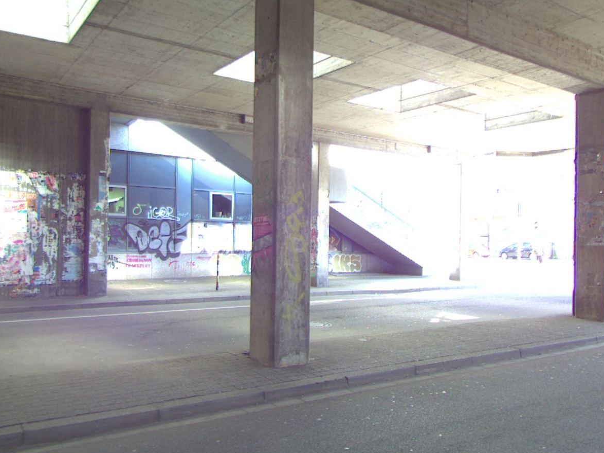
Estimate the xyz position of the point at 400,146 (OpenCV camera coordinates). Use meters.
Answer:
(3.45, -2.75, 18.64)

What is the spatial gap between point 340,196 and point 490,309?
24.9ft

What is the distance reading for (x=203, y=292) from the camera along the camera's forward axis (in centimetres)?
1272

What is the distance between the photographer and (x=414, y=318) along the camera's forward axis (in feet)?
31.7

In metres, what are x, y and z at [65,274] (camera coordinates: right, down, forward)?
(-5.74, 1.12, 11.74)

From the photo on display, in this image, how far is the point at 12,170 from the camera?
11.1 m

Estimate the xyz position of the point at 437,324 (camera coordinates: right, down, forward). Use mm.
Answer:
(2114, 1492, 8236)

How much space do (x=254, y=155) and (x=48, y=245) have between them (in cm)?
814

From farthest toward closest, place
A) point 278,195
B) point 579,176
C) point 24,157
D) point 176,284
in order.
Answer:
point 176,284, point 24,157, point 579,176, point 278,195

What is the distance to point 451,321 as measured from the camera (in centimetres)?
858

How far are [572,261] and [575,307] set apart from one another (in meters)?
0.81

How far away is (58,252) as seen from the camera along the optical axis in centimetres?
1163

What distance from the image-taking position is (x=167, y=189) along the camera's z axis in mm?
16924

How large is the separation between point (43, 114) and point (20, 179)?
62.8 inches

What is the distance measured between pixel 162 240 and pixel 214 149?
3.56 m

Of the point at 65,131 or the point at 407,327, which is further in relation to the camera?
the point at 65,131

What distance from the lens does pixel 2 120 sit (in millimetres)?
10940

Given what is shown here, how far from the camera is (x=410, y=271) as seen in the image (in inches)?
863

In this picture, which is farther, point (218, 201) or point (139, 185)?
point (218, 201)

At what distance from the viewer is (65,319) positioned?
28.3 feet

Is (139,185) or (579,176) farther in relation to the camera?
(139,185)

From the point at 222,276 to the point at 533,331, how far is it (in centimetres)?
1109

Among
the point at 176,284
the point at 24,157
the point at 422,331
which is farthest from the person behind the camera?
the point at 176,284
